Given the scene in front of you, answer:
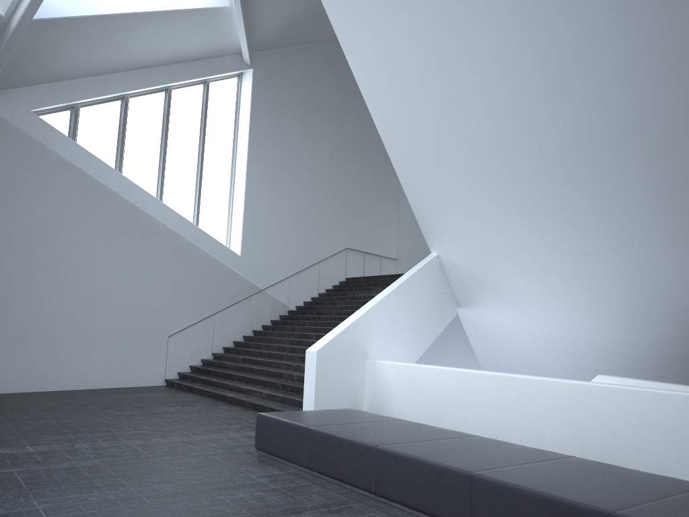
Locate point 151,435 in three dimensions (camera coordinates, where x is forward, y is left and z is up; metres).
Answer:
(8.56, 2.76, -2.54)

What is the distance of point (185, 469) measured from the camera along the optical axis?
21.9 feet

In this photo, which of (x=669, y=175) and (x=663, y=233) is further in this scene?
(x=663, y=233)

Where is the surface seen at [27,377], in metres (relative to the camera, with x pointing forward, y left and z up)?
(12.83, 6.81, -2.55)

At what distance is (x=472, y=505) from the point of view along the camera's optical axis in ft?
15.0

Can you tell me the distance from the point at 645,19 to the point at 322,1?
5916mm

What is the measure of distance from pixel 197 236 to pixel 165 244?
107 cm

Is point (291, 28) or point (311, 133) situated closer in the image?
point (291, 28)

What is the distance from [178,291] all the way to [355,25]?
8637mm

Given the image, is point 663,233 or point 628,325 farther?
point 628,325

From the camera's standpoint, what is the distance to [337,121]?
71.6 ft

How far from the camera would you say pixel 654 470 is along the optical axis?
7163mm

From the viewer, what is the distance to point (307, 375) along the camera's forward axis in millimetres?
10231

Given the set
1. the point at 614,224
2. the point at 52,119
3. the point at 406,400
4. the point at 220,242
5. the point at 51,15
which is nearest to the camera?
the point at 614,224

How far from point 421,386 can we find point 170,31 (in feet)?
34.6

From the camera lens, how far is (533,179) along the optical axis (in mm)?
10542

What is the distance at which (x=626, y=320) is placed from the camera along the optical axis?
11.7m

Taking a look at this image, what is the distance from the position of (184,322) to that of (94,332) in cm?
259

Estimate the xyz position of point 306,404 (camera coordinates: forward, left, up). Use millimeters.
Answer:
(10163, 647, -2493)

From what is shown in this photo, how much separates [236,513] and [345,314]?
11712 mm

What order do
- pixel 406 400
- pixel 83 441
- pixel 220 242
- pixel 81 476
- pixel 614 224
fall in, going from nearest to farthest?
pixel 81 476 < pixel 83 441 < pixel 614 224 < pixel 406 400 < pixel 220 242

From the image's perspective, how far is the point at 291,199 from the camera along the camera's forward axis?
19703mm

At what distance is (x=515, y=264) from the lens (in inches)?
516
